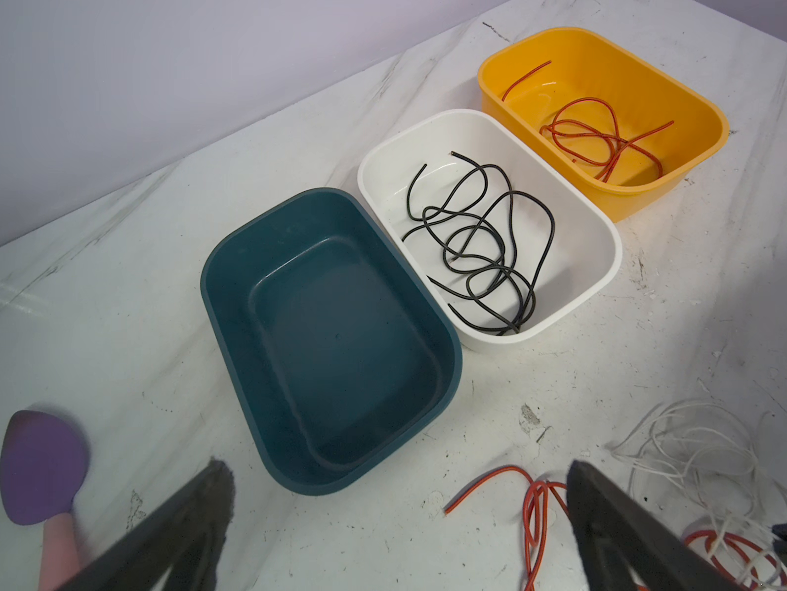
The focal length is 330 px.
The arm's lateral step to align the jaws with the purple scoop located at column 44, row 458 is 329 mm left.
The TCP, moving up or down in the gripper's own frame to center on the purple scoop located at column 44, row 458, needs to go 179 mm down.
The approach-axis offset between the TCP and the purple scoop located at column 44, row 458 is 153 mm.
